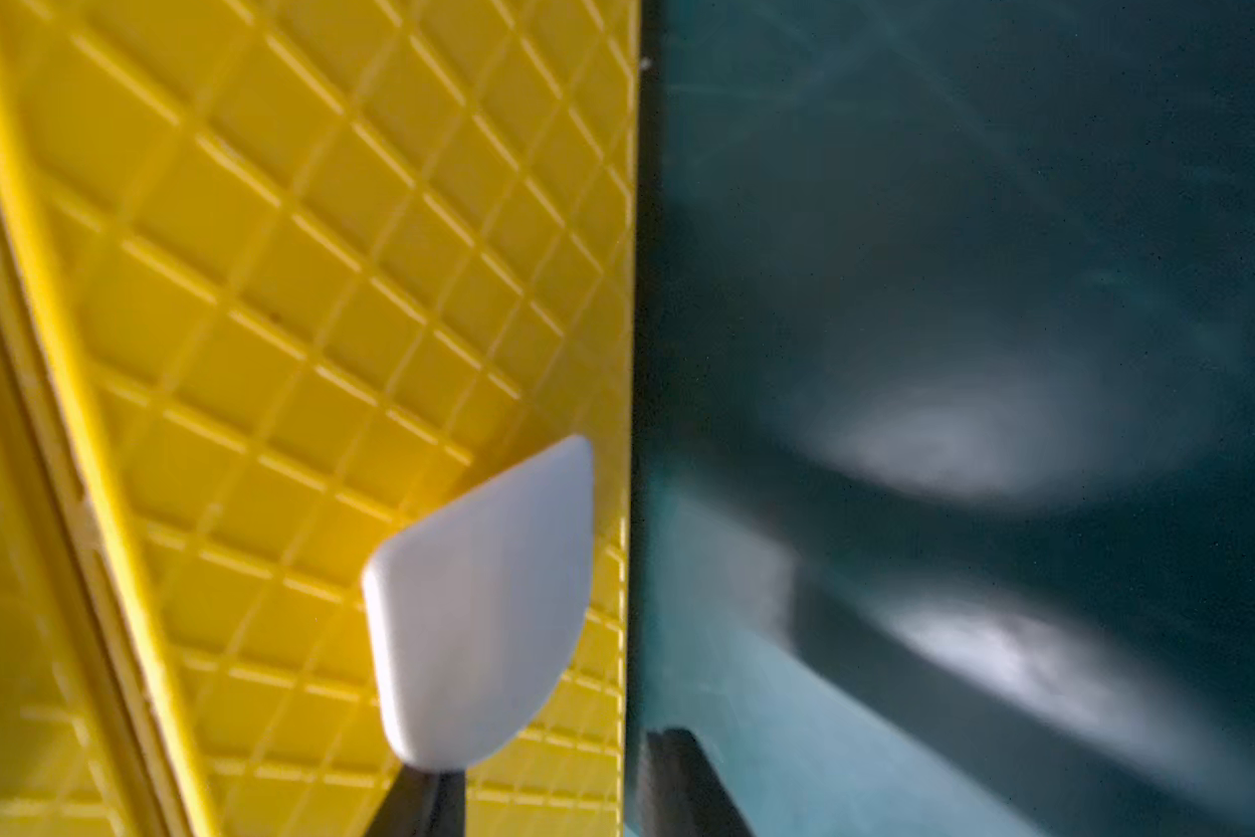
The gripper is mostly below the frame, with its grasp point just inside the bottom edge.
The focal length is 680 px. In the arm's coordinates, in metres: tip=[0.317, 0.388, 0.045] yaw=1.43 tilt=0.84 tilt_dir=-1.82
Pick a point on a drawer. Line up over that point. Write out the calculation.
Drawer: at (323, 244)
Spot straight below the gripper: (710, 671)
Error right in the image: about -0.021 m
Error up in the image: about 0.071 m
Image right, in the arm's axes = (cos(yaw), sin(yaw)) = (cos(1.43), sin(1.43)) = (0.140, 0.990)
Image up, in the arm's axes = (-sin(yaw), cos(yaw)) = (-0.990, 0.140)
Move = error right * image right + error up * image up = -0.021 * (0.140, 0.990) + 0.071 * (-0.990, 0.140) = (-0.073, -0.011) m
Target = tip + move = (0.317, 0.388) + (-0.073, -0.011) = (0.244, 0.377) m
Distance to move = sqrt((-0.073)^2 + (-0.011)^2) = 0.074 m
Lined up already (within 0.02 m)? 0.074 >= 0.02, so no
